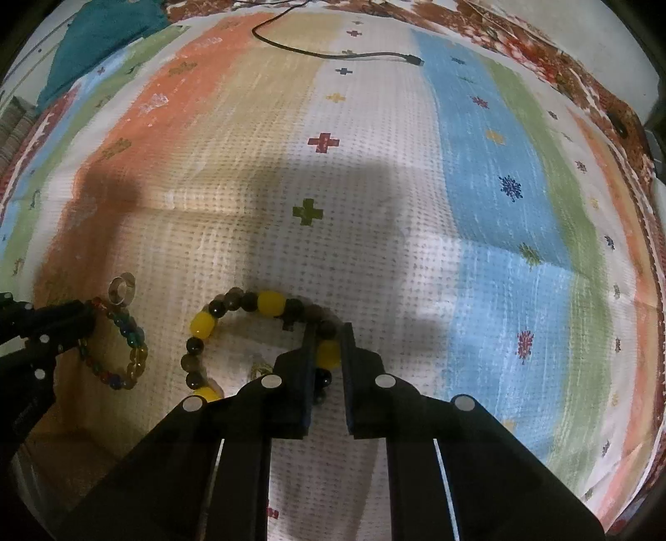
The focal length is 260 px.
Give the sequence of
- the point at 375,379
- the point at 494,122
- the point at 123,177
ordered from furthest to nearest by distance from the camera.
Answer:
the point at 494,122, the point at 123,177, the point at 375,379

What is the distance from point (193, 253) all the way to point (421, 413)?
0.133m

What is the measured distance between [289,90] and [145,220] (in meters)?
0.153

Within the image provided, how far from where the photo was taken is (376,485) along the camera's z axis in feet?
0.317

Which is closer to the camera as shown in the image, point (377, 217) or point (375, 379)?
point (375, 379)

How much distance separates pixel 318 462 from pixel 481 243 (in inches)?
5.91

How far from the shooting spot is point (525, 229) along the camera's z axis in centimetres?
14.4

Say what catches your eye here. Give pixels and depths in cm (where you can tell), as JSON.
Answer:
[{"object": "black cable", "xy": [333, 56]}, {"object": "coloured bracelet", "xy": [133, 341]}, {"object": "patterned striped cloth", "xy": [479, 167], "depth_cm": 15.8}]

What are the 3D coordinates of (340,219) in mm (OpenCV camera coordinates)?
(4, -28, 136)

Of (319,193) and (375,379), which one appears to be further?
(319,193)

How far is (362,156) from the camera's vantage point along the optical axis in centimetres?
15.2

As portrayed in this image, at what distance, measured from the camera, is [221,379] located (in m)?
0.112

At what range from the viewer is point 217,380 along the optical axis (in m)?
0.112

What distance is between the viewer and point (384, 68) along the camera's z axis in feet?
0.635

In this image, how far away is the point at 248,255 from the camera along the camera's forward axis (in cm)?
13.0

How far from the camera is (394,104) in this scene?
0.173 m

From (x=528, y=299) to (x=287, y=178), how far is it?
170 mm

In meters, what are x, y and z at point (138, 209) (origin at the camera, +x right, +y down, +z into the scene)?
(-0.133, -0.043, 0.135)
